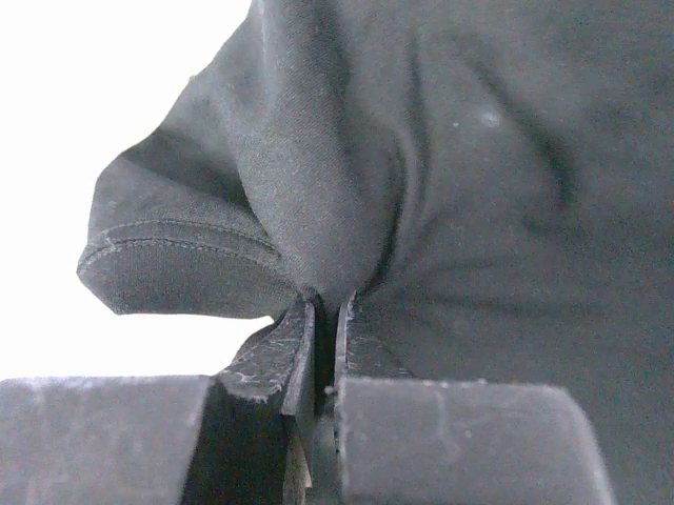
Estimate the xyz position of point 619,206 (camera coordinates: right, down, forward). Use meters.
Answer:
(0.108, -0.017, 0.161)

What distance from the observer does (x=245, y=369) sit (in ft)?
0.261

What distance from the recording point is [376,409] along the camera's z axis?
0.032 m

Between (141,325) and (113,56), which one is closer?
(113,56)

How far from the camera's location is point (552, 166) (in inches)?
6.30

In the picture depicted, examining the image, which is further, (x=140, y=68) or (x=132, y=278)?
(x=140, y=68)

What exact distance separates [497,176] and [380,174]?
47mm

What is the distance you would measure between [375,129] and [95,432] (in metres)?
0.137

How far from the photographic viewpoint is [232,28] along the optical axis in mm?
167

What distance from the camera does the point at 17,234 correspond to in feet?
0.698

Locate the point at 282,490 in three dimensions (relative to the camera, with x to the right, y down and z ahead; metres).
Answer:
(-0.010, 0.039, 0.066)

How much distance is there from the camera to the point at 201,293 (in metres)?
0.151

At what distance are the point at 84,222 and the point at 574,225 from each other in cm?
22.4

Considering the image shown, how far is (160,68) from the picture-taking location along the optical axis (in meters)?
0.177

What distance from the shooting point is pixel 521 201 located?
0.163 meters

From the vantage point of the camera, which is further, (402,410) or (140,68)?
(140,68)

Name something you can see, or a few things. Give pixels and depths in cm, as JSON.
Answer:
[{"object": "black t-shirt", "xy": [453, 158], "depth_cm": 15.8}]

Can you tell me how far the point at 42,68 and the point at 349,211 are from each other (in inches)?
6.68
